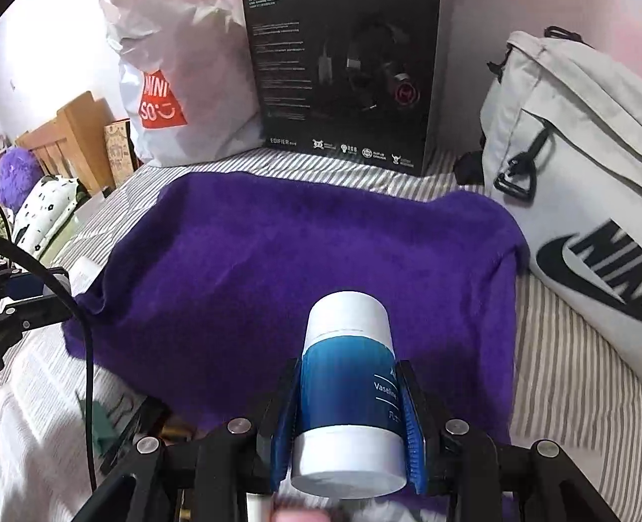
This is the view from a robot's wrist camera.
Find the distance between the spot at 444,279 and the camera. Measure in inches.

The distance between the lens and the spot at 444,279 is 8.9 inches.

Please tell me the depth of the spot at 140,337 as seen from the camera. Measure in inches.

The range from the camera to the spot at 140,337 is 8.7 inches.

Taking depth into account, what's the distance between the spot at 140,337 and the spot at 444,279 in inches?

The Euclidean distance from the spot at 140,337 to the spot at 444,279 measures 9.9 inches.

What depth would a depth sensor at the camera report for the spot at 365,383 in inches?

Relative to the camera, the spot at 365,383 sits at a depth of 3.5 inches.

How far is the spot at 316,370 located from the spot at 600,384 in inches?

Taking depth into account, the spot at 316,370 and the spot at 600,384 are 9.1 inches apart.

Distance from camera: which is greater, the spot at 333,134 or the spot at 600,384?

Of the pair the spot at 333,134 and the spot at 600,384, the one farther out is the spot at 333,134.

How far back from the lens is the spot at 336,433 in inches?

The distance between the lens and the spot at 336,433 is 3.0 inches.

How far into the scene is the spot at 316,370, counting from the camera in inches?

The distance between the camera and the spot at 316,370 comes out to 3.8 inches.

